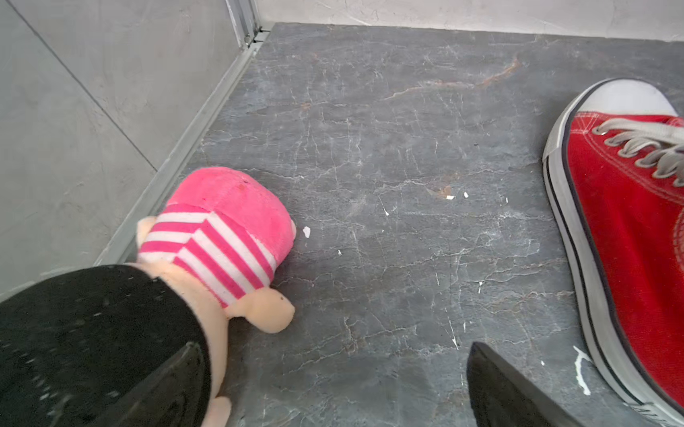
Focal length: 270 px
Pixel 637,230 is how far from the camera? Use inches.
The camera is separated from pixel 637,230 by 6.7 in.
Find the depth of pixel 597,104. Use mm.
The range from the camera to pixel 597,104 is 239 mm.
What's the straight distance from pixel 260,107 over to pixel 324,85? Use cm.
Going straight from pixel 260,107 to pixel 324,85 covers 8.1 cm.
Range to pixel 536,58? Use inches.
Along the camera's viewing axis, pixel 536,58 is 13.2 in out.
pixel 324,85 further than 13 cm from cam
Yes
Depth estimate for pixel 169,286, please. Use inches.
Seen from the camera, pixel 169,286 lies at a depth of 5.6 in.
